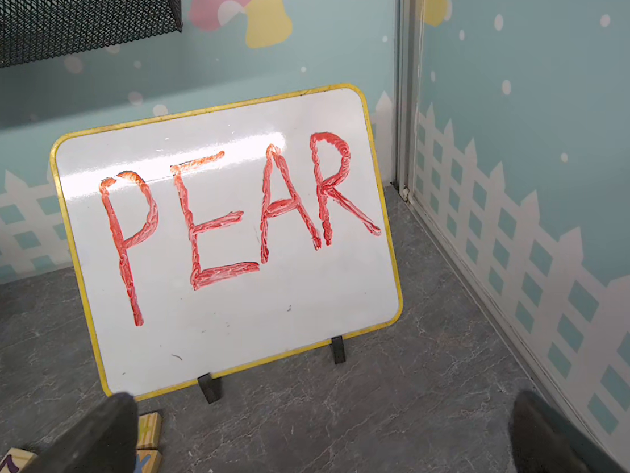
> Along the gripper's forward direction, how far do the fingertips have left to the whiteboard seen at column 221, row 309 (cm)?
28.0 cm
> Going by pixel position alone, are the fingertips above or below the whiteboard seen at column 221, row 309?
below
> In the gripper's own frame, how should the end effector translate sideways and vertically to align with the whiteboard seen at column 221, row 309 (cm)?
left 12.1 cm, then down 20.7 cm
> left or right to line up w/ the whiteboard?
left
